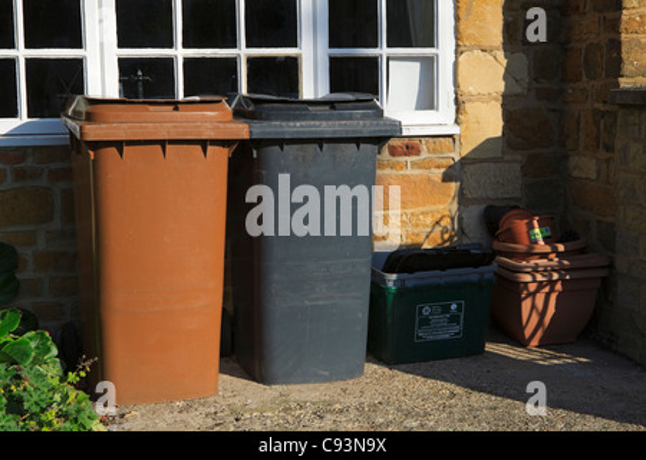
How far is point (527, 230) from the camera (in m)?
5.680
